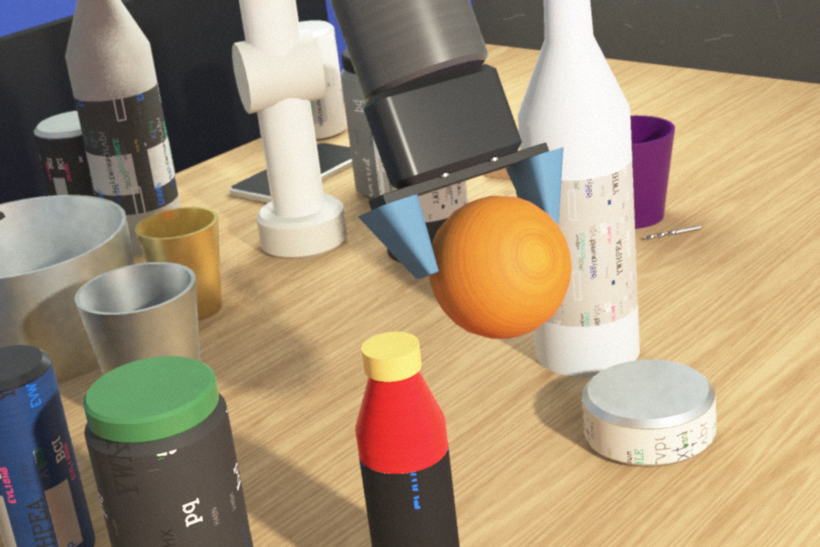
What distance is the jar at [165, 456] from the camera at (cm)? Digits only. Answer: 69.3
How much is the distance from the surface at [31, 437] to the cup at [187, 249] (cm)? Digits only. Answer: 32.9
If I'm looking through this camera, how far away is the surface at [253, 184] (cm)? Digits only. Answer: 137.0
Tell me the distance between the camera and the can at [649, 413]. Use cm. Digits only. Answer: 83.5
